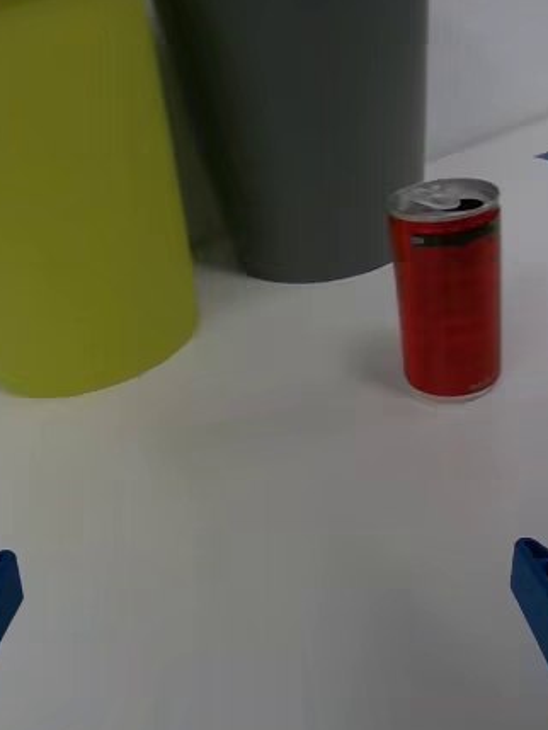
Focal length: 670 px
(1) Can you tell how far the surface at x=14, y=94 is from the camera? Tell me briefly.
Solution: 33.1 centimeters or so.
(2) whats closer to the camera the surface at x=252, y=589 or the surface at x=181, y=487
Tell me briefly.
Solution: Going with the surface at x=252, y=589.
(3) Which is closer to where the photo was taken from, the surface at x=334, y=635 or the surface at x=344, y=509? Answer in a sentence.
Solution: Pretty sure it's the surface at x=334, y=635.
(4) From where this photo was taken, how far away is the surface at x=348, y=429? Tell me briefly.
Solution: Approximately 34.8 centimeters.
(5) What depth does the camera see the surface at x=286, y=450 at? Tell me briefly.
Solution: Roughly 34.2 centimeters.
